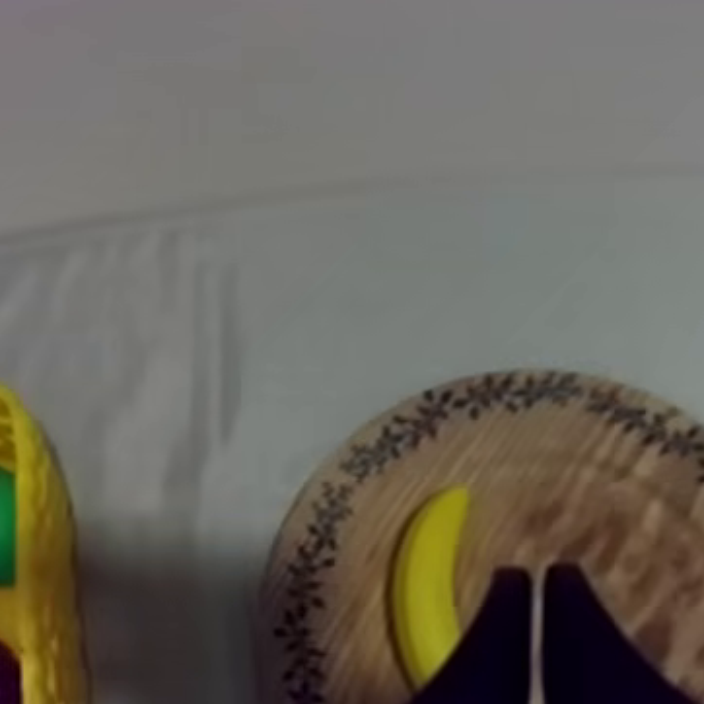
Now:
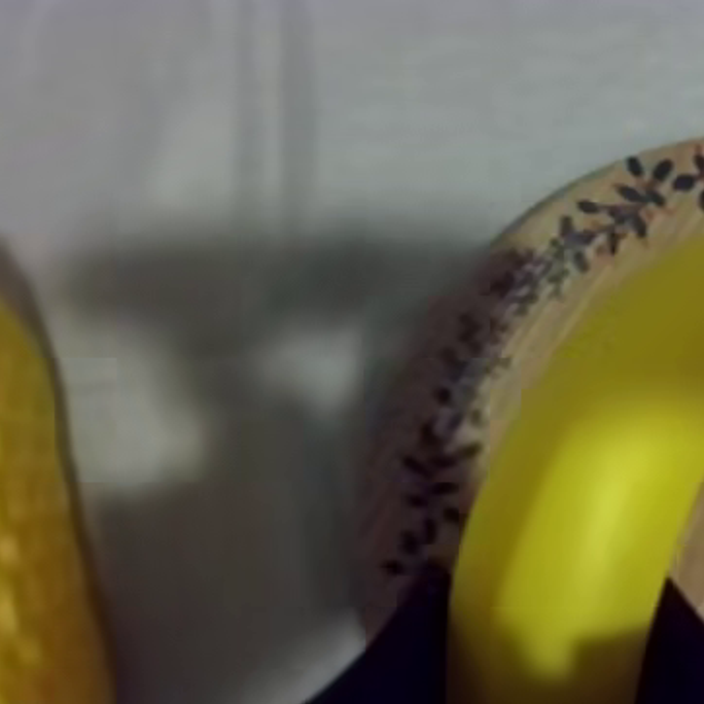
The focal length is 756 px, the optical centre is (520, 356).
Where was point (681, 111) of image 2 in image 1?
[468, 361]
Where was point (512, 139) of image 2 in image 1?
[360, 382]
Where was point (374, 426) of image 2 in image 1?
[270, 553]
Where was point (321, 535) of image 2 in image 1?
[235, 623]
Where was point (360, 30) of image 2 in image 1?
[268, 312]
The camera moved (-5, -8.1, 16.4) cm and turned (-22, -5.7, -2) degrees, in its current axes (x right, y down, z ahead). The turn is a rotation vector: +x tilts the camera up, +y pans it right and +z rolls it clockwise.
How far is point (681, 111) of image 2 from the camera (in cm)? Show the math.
Match in image 1: (468, 361)
Lens distortion: too large to triangulate
Depth by eye ≈ 30.2 cm
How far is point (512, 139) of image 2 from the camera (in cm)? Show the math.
Match in image 1: (360, 382)
Lens distortion: too large to triangulate
Depth by eye ≈ 29.7 cm
